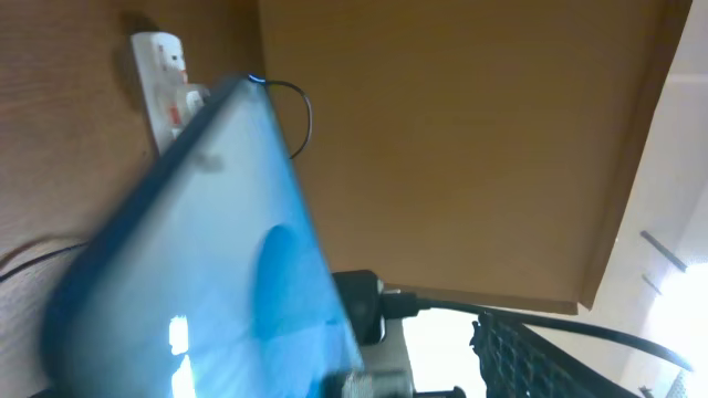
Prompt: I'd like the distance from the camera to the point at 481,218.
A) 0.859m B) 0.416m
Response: A

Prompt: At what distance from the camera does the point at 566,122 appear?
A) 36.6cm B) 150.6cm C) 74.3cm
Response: C

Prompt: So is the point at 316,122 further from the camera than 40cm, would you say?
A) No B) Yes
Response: B

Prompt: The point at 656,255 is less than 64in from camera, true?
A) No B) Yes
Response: A

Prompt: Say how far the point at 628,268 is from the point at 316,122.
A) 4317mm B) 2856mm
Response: B

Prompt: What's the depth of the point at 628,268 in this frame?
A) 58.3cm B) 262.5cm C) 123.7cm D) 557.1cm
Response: B

